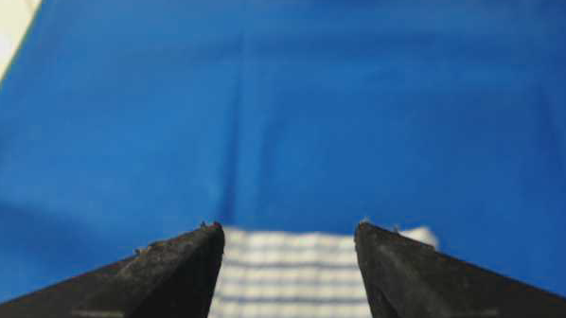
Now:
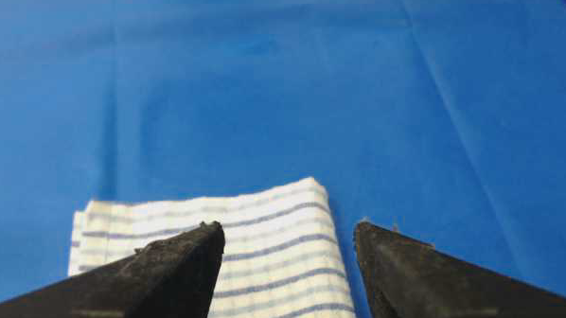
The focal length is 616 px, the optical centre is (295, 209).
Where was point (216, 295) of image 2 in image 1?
out of view
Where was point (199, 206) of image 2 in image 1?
[311, 243]
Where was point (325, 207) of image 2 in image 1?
hidden
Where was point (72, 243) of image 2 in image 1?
hidden
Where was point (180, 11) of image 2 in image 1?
[304, 26]
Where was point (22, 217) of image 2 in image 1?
[143, 228]
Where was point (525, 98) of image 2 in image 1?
out of view
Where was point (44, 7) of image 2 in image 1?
[174, 7]
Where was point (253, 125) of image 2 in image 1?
[368, 159]
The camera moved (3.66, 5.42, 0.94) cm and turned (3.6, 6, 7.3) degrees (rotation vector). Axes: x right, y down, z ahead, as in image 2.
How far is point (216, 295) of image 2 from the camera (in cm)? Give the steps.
In image 1: out of view, so can't triangulate
Depth by eye ≈ 39.1 cm
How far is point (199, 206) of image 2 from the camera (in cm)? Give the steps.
In image 1: (311, 243)
Lens distortion: small
Corrected for the turn = (311, 243) rotated by (-3.6, -6, -7.3) degrees = (253, 284)
Disparity in y = 284 - 206 = 78 px
Pixels from centre = 284 - 209 = 75 px
Depth = (focal length · move down - pixels from centre · move ahead) / disparity = (616 · 5.42 - 75 · 0.94) / 78 = (3338.72 - 70.5) / 78 = 3268.22 / 78 = 41.9 cm
